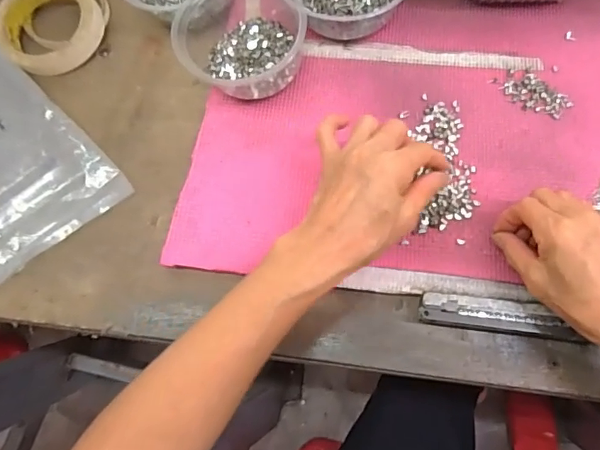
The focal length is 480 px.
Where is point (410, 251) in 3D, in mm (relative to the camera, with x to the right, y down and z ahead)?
(93, 22, 388)

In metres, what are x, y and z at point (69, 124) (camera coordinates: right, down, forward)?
(-0.207, -0.095, 0.473)

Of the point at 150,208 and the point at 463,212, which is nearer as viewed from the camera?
the point at 463,212

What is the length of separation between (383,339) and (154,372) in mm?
171

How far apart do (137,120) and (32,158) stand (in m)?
0.097

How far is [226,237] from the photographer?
0.417 m

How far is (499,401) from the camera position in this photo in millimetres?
965

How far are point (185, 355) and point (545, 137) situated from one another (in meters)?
0.340

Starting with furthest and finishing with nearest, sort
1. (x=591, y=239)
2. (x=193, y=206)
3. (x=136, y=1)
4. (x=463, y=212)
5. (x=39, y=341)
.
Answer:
(x=39, y=341)
(x=136, y=1)
(x=193, y=206)
(x=463, y=212)
(x=591, y=239)

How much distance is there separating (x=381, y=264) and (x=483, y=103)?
0.180 m

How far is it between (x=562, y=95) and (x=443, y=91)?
0.363 ft

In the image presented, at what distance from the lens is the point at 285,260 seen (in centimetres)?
32.4

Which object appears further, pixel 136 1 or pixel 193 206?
pixel 136 1

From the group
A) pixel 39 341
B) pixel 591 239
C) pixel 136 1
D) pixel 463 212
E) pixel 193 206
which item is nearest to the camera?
pixel 591 239

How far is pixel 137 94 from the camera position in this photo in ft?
1.597

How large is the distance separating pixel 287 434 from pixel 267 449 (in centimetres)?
4.8

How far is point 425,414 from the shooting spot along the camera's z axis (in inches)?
22.48

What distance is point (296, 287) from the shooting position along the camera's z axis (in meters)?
0.318

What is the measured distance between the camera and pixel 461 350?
370mm

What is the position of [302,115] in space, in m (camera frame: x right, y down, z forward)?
(0.005, -0.103, 0.445)

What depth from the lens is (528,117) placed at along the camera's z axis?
40.6 centimetres

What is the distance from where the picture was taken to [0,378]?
30.61 inches

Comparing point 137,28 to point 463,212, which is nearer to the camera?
point 463,212
